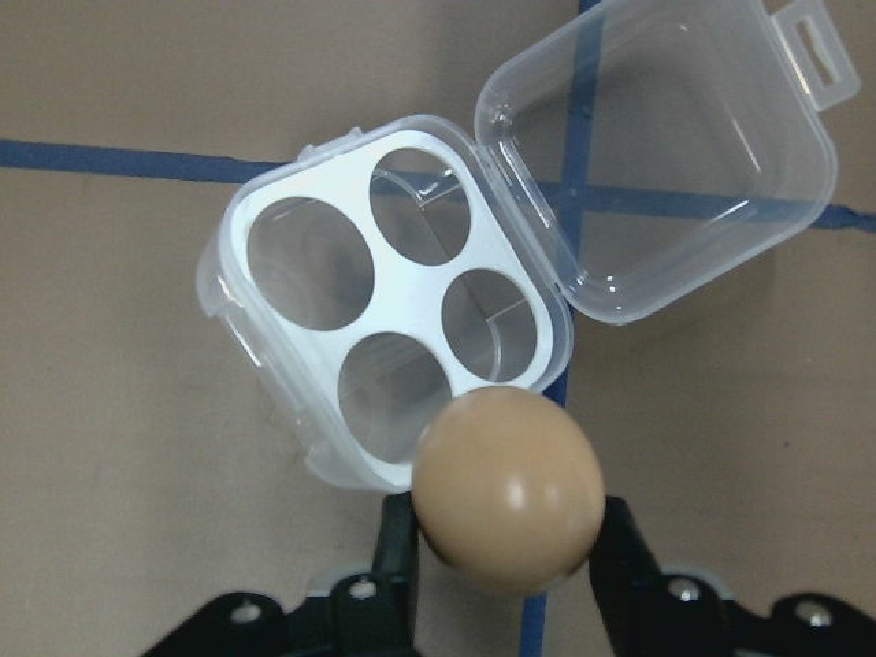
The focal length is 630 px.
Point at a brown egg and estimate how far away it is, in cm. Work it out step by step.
Position in the image: (507, 487)
Edge pixels: (424, 433), (593, 543)
Span in pixels = √((593 - 424)² + (543 - 433)²) = 202 px
Actual span ≈ 4.4 cm
Depth = focal length × actual span / span in pixels = 630 × 4.4 / 202 = 13.7 cm
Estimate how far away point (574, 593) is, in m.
0.276
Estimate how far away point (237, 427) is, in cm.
26.0
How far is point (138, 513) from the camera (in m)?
0.260
